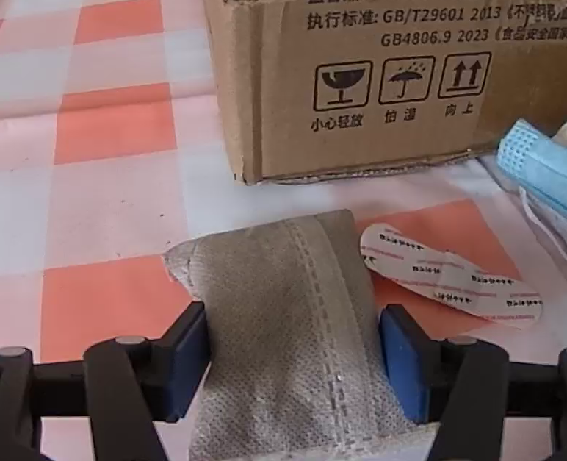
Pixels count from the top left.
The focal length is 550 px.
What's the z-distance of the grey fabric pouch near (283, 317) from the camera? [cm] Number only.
14.5
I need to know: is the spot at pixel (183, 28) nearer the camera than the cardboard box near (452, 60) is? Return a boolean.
false
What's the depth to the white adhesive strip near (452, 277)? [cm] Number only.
18.0
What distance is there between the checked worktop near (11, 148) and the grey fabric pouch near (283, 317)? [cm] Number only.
15.6
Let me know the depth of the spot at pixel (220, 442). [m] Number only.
0.132
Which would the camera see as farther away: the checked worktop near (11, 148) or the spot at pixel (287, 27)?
checked worktop near (11, 148)
